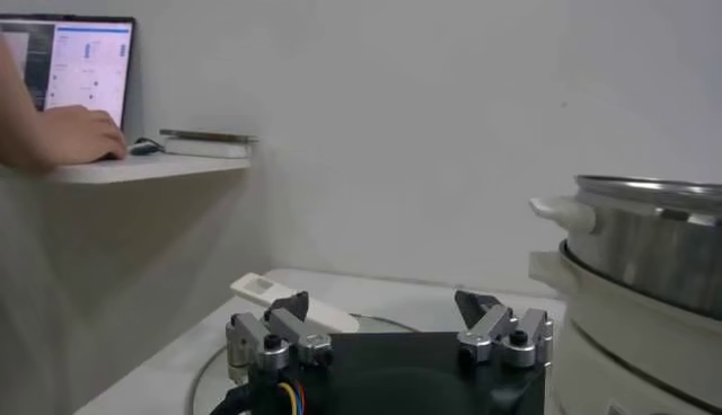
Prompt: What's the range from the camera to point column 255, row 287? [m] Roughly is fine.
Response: 0.38 metres

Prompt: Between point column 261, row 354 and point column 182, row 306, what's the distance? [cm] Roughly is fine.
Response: 71 centimetres

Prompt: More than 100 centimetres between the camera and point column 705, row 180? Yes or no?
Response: No

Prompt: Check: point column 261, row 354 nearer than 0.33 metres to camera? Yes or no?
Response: Yes

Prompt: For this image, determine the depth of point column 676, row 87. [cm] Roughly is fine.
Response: 56 centimetres

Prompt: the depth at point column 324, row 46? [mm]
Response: 633 millimetres

